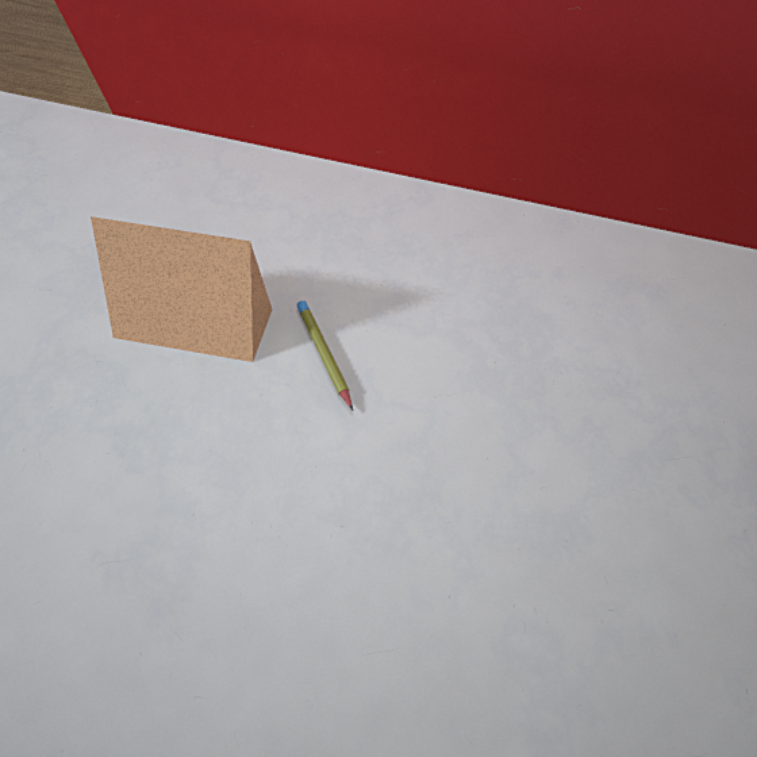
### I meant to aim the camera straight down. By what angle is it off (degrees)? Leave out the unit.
28

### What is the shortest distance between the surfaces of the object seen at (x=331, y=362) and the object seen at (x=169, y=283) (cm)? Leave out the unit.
2.4

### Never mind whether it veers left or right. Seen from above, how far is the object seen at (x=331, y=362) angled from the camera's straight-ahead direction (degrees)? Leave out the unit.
27

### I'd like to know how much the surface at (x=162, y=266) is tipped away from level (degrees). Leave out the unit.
56

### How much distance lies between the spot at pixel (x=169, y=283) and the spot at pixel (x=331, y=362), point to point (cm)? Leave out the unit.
15.3

